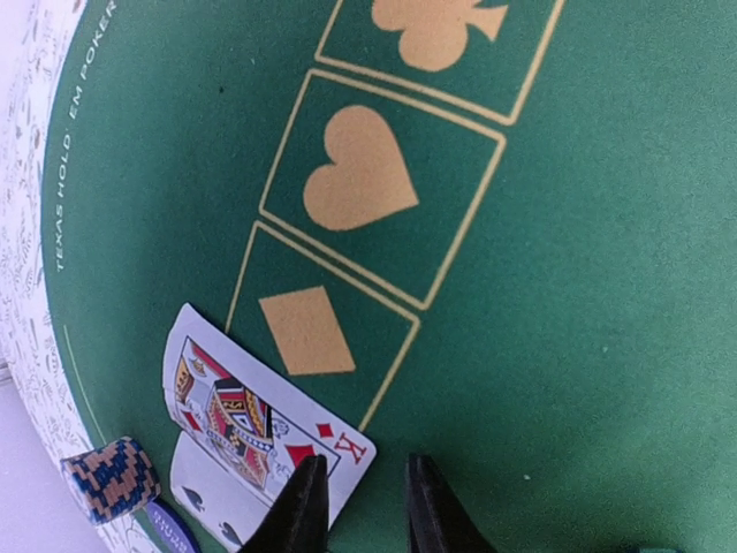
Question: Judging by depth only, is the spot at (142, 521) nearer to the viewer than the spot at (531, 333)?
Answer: No.

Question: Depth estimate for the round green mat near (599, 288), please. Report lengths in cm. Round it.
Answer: Depth: 7 centimetres.

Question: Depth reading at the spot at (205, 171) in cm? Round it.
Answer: Estimated at 12 centimetres.

